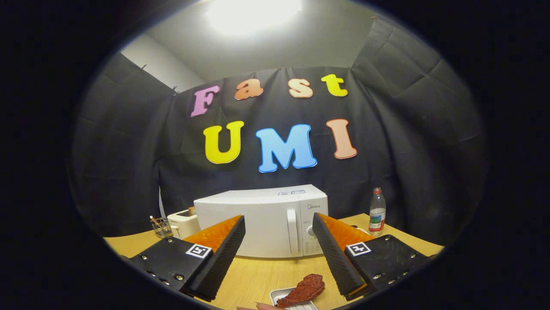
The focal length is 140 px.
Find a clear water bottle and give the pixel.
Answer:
(377, 211)

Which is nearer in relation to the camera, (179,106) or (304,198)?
(304,198)

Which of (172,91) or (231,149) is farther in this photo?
(172,91)

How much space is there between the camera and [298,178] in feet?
2.572

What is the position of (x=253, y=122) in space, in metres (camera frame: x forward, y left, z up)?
(0.879, 0.170, 0.288)

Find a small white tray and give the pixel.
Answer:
(277,296)

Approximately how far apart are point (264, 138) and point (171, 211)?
3.104 ft

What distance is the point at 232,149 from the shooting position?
2.775 feet

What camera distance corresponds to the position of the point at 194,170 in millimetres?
828

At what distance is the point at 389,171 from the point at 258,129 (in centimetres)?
89.8

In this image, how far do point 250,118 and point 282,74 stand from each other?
1.851 feet

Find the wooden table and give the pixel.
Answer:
(258, 275)

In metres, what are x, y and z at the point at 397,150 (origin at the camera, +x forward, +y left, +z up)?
(0.619, -0.702, 0.066)

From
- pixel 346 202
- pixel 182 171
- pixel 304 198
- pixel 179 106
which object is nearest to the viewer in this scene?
pixel 304 198

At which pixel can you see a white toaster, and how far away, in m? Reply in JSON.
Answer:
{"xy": [183, 222], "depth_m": 0.353}

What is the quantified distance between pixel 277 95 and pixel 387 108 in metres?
0.784

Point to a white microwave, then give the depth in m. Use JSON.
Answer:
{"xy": [261, 223], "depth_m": 0.329}

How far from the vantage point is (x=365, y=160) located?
2.546ft

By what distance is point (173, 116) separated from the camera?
0.920m

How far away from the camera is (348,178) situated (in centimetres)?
75.9

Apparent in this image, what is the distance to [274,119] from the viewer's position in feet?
2.861

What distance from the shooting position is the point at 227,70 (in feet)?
6.286
